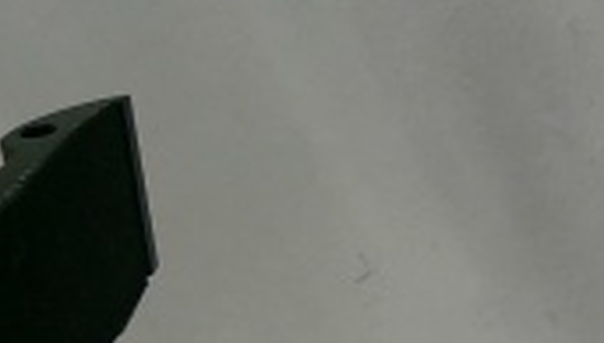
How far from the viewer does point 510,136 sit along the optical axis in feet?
0.645

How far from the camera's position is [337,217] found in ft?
0.692

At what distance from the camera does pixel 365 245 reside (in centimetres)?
21.1

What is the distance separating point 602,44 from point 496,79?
0.094ft

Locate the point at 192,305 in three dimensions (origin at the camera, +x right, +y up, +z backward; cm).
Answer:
(-2.9, -3.7, -22.5)

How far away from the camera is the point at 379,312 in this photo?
215 millimetres

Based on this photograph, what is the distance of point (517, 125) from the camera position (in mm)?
195

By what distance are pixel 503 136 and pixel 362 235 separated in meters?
0.047

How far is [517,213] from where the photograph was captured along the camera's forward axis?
201 millimetres

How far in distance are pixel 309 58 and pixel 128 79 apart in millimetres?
48

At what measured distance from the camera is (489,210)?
20.2 centimetres

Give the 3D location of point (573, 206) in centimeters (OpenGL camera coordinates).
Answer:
(7.3, -1.0, -19.8)

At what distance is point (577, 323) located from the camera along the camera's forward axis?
0.674 ft

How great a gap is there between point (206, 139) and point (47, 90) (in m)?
0.044

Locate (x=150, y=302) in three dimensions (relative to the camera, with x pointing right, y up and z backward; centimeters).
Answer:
(-4.1, -3.6, -22.6)

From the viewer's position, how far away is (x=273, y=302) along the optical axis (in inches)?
8.67
